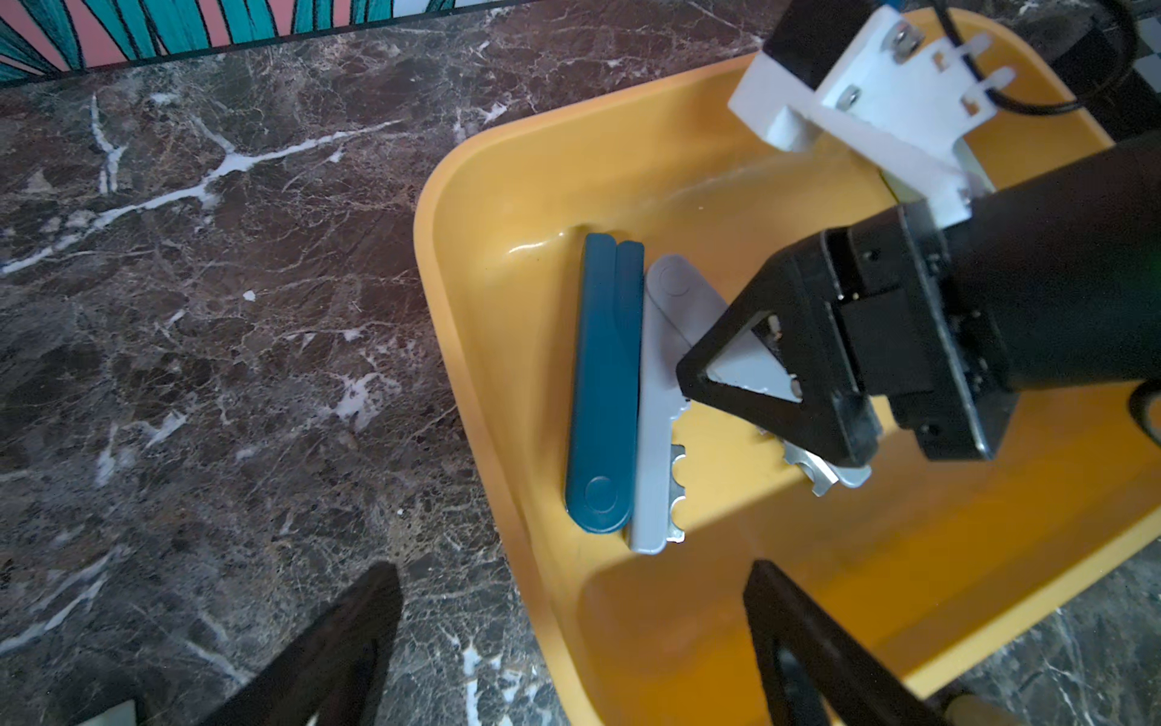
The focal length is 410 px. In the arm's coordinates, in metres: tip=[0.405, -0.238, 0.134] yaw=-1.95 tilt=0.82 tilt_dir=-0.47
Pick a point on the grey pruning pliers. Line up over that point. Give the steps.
Grey pruning pliers: pixel (656, 409)
Spot straight below the gripper: (549, 543)
Error right in the picture ≈ 0.051 m
Error up in the picture ≈ 0.057 m
Picture right, in the arm's axes = (cos(yaw), sin(yaw)) = (cos(-1.95), sin(-1.95)) = (-0.370, -0.929)
Picture up, in the arm's axes = (-sin(yaw), cos(yaw)) = (0.929, -0.370)
Move = error right × picture right + error up × picture up = 0.051 × (-0.370, -0.929) + 0.057 × (0.929, -0.370) = (0.034, -0.068) m
Target = tip + move = (0.405, -0.238) + (0.034, -0.068) = (0.439, -0.306) m
Distance to move = √(0.034² + (-0.068)²) = 0.076 m
Already lined up (within 0.02 m)? 0.076 ≥ 0.02, so no
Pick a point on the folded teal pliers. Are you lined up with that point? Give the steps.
Folded teal pliers: pixel (603, 390)
Spot straight below the gripper: (549, 543)
Error right in the picture ≈ 0.024 m
Error up in the picture ≈ 0.064 m
Picture right, in the arm's axes = (cos(yaw), sin(yaw)) = (cos(-1.95), sin(-1.95)) = (-0.370, -0.929)
Picture up, in the arm's axes = (-sin(yaw), cos(yaw)) = (0.929, -0.370)
Move = error right × picture right + error up × picture up = 0.024 × (-0.370, -0.929) + 0.064 × (0.929, -0.370) = (0.051, -0.046) m
Target = tip + move = (0.405, -0.238) + (0.051, -0.046) = (0.456, -0.284) m
Distance to move = √(0.051² + (-0.046)²) = 0.069 m
Lined up (within 0.02 m)? 0.069 ≥ 0.02, so no
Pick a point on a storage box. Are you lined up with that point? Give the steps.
Storage box: pixel (503, 189)
Spot straight below the gripper: (549, 543)
Error right in the picture ≈ -0.027 m
Error up in the picture ≈ 0.154 m
Picture right, in the arm's axes = (cos(yaw), sin(yaw)) = (cos(-1.95), sin(-1.95)) = (-0.370, -0.929)
Picture up, in the arm's axes = (-sin(yaw), cos(yaw)) = (0.929, -0.370)
Move = error right × picture right + error up × picture up = -0.027 × (-0.370, -0.929) + 0.154 × (0.929, -0.370) = (0.153, -0.032) m
Target = tip + move = (0.405, -0.238) + (0.153, -0.032) = (0.558, -0.270) m
Distance to move = √(0.153² + (-0.032)²) = 0.156 m
Lined up (within 0.02 m)? 0.156 ≥ 0.02, so no
